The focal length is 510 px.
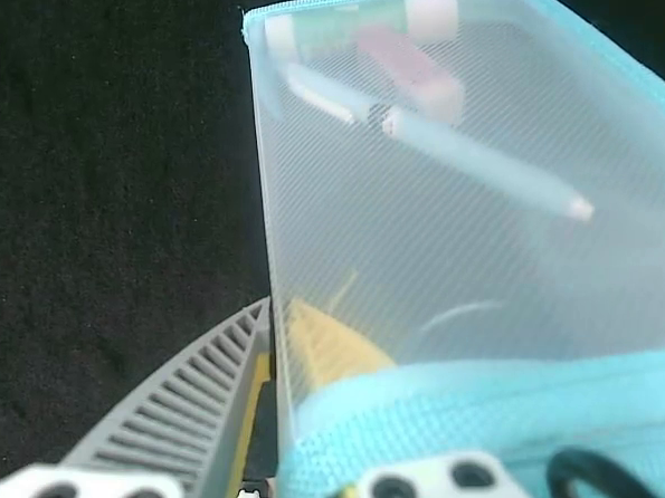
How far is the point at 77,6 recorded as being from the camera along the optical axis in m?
0.209

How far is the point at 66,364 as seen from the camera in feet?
0.850

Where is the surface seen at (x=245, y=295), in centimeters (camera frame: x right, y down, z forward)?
(-4.3, 2.3, 24.9)

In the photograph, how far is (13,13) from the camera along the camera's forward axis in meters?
0.210

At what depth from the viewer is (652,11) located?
0.701 feet

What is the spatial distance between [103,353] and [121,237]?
0.063m

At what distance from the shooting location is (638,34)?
21.6cm

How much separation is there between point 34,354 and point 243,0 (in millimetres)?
199

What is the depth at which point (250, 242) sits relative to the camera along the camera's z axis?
241 mm

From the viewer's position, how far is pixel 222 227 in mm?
239

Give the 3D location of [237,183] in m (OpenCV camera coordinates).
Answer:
(-0.044, -0.030, 0.233)

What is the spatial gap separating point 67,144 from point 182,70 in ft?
0.204

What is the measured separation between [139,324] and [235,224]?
0.071m

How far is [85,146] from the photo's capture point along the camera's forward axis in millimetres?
227

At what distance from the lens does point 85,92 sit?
22.0 cm

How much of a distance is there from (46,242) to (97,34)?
0.099 meters

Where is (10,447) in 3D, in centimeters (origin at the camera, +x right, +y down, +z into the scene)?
(-17.3, 10.7, 27.4)
